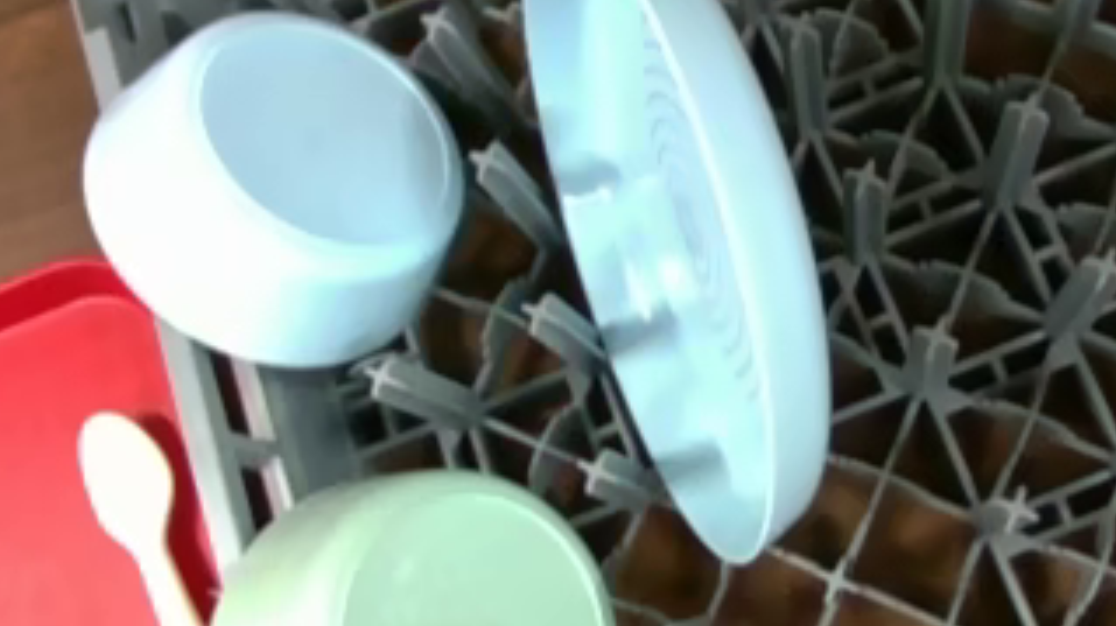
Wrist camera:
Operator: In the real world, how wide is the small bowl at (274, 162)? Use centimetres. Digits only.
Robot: 10.8
